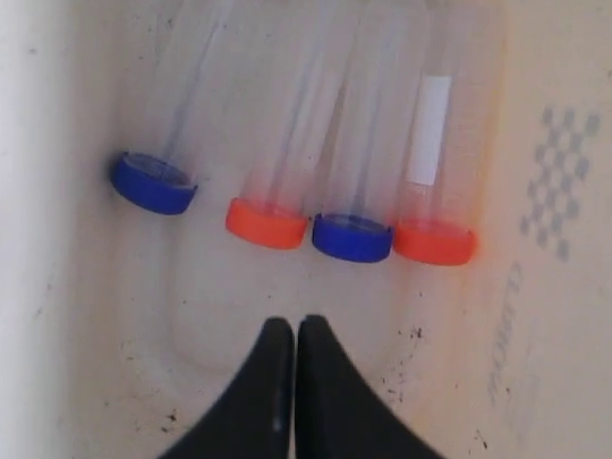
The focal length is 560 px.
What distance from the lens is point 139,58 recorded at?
236 millimetres

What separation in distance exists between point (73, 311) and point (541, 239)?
17.3 centimetres

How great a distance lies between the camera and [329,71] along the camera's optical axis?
0.239 m

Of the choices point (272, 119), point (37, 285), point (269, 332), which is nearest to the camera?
point (269, 332)

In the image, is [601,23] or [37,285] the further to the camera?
[37,285]

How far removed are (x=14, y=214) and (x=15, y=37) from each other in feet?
0.166

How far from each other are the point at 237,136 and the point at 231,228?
43 millimetres

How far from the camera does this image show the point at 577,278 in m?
0.169

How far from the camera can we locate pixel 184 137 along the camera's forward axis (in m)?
0.245

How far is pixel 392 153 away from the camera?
9.75 inches

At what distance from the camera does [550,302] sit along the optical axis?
0.596 feet

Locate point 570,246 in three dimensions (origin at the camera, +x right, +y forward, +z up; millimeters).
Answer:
(81, 173, -5)

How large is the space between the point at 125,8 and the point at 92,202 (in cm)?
8.2

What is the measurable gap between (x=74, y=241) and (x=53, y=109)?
5.2 cm

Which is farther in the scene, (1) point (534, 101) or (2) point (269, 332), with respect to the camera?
(1) point (534, 101)

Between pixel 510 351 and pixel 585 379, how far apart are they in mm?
44

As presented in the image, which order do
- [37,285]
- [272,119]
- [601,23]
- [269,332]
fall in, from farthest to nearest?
[272,119] → [37,285] → [601,23] → [269,332]

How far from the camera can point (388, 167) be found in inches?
9.82

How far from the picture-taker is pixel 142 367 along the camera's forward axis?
276mm

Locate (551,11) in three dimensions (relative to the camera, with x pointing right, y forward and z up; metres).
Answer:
(0.082, 0.186, 0.073)

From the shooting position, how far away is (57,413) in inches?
8.31

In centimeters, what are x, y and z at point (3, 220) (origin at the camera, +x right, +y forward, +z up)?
(-8.7, 16.1, 0.3)

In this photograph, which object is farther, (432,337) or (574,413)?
(432,337)
